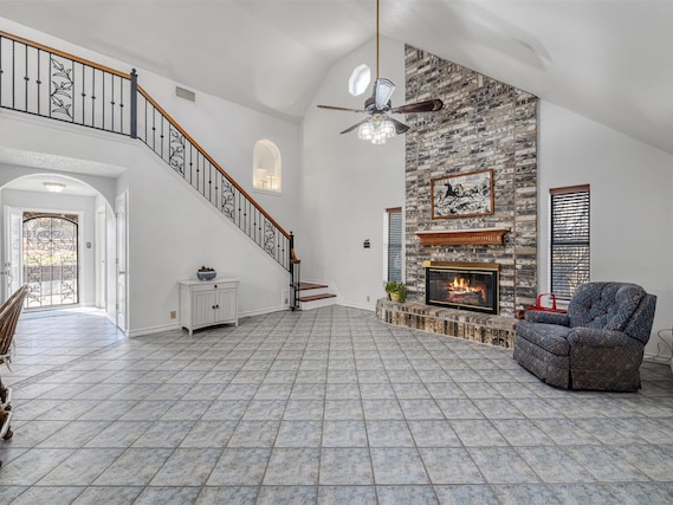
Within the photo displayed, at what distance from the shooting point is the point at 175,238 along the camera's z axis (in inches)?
210

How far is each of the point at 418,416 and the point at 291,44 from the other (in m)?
7.54

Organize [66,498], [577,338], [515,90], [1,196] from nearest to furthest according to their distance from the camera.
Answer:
[66,498], [577,338], [515,90], [1,196]

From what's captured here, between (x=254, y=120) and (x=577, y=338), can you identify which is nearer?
(x=577, y=338)

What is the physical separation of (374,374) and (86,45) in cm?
719

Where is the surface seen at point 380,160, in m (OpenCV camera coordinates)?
(0.93, -1.97, 6.92)

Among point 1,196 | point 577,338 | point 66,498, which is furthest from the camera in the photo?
point 1,196

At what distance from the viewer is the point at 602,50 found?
8.27 feet

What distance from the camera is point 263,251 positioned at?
659cm

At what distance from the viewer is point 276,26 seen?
21.6ft

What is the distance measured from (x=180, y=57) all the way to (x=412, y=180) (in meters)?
5.13

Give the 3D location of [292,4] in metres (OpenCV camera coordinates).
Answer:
(-0.81, -4.59, 6.00)

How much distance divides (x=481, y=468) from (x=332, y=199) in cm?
650

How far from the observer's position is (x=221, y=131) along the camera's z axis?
292 inches

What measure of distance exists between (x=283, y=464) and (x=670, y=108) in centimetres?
412

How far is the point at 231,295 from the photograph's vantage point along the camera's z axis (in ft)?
18.4

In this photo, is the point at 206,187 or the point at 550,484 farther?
the point at 206,187

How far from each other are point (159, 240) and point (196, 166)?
2.30m

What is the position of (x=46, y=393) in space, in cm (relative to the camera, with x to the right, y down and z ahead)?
(-270, 131, 303)

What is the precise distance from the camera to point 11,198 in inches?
255

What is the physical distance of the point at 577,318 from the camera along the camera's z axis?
3.64 m

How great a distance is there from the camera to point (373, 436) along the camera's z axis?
2.35 metres
